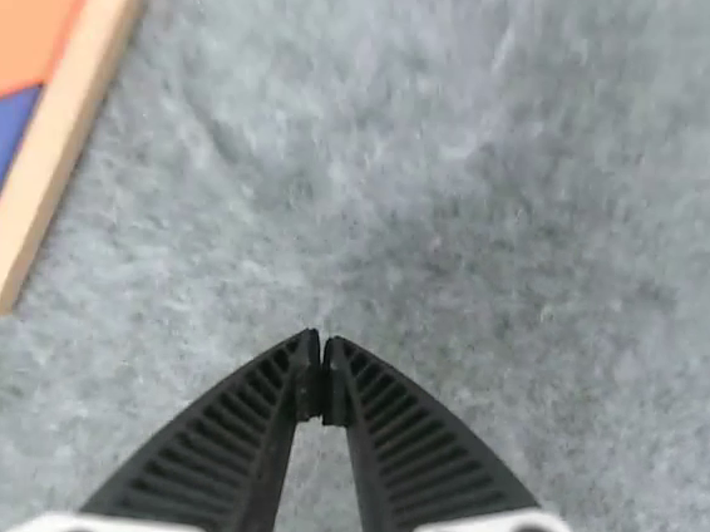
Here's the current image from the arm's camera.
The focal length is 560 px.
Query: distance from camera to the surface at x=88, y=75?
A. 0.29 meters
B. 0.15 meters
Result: B. 0.15 meters
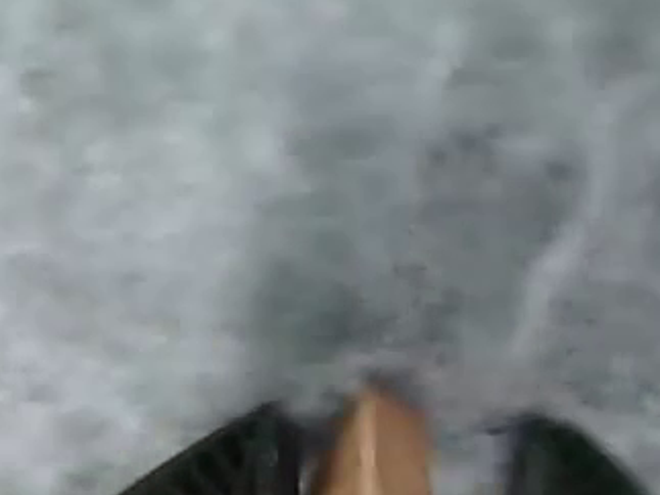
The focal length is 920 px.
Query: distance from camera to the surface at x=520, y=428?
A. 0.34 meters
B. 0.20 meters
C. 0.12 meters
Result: C. 0.12 meters
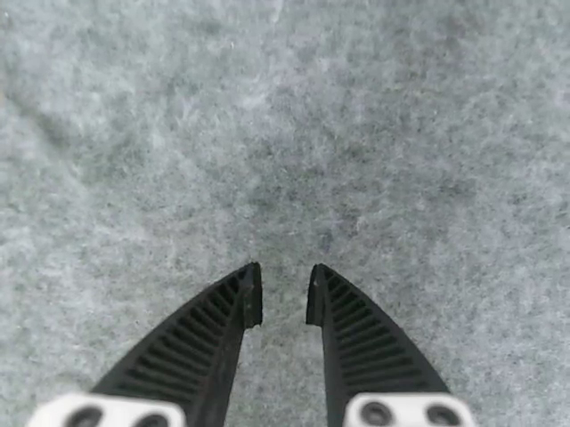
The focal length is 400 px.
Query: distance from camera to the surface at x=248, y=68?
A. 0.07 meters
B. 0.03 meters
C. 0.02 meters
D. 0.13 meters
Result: D. 0.13 meters
